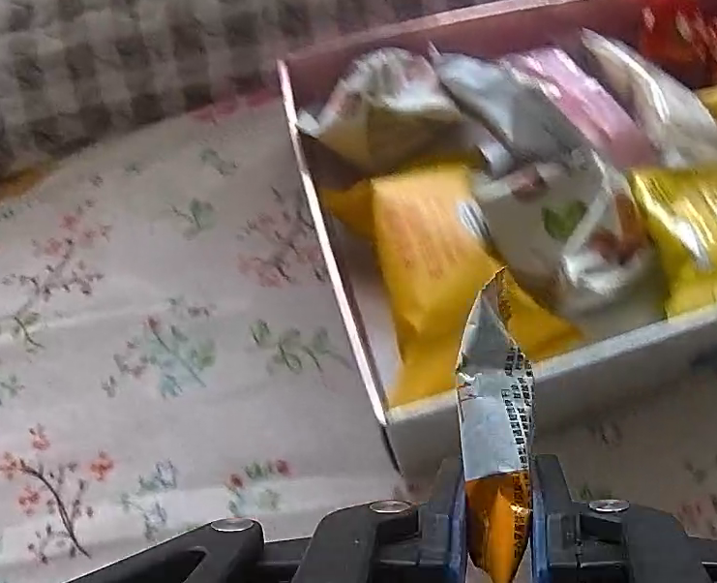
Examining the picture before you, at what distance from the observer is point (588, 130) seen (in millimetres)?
298

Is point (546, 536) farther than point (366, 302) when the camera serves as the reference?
No

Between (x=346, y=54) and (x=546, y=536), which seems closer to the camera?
(x=546, y=536)

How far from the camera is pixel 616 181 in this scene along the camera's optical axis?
24.8 cm

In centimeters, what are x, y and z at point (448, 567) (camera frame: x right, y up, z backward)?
(1.1, -3.8, -9.5)

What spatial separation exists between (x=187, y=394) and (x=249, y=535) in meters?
0.197

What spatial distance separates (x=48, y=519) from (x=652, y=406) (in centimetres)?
24.0

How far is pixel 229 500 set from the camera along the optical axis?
25.8cm

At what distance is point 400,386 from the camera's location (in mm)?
236

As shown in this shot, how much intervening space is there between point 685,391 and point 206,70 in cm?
29.2

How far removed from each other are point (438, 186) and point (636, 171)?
91mm

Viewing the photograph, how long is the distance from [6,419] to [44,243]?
97 millimetres

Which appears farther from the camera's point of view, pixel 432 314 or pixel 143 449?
pixel 143 449

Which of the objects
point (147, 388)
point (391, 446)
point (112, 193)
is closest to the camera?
point (391, 446)

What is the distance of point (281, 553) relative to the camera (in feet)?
0.316

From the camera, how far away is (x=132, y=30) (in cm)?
36.2

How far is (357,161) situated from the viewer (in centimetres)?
29.7

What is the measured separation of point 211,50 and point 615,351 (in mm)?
272

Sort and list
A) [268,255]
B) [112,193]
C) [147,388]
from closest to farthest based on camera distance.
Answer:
[147,388] < [268,255] < [112,193]

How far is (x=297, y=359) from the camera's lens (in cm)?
28.9

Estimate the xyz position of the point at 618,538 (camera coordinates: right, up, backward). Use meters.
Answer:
(0.036, -0.036, -0.095)

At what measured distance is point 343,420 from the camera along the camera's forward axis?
271 millimetres

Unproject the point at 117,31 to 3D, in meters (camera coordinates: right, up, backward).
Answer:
(-0.136, 0.138, -0.361)
